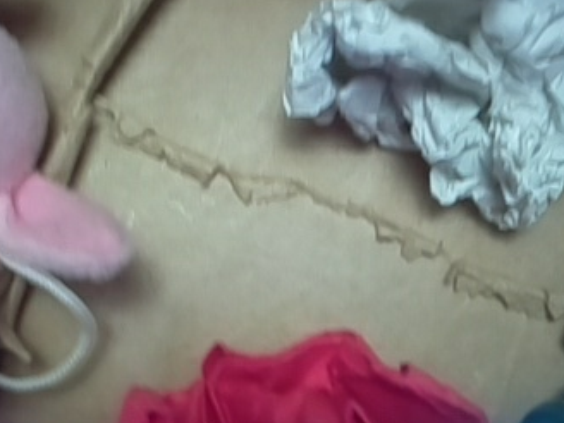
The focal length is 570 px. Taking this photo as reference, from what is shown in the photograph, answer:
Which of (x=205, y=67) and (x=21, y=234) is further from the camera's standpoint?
(x=205, y=67)

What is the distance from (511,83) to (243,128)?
4.9 cm

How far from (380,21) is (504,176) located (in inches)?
1.37

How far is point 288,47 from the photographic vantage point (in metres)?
0.115

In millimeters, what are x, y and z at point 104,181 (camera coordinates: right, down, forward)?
(-34, -6, 108)

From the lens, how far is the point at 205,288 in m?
0.107

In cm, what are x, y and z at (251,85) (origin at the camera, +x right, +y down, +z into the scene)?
(-0.6, -2.5, 11.3)

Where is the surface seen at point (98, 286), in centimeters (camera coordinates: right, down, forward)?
(-3.5, 1.4, 10.5)

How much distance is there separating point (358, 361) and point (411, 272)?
0.030m

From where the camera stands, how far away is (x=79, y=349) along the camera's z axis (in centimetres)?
9.4

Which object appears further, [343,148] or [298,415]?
[343,148]

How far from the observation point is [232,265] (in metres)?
0.108

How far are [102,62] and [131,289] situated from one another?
4.3cm

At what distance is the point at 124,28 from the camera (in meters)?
0.109

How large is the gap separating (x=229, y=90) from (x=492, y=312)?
0.067 meters

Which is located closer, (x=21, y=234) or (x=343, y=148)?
(x=21, y=234)

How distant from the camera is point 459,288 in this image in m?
0.111

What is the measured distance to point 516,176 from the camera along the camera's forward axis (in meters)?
0.098

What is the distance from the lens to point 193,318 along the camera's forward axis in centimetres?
10.6

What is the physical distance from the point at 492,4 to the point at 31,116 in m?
0.077

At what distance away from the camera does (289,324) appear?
4.23 inches
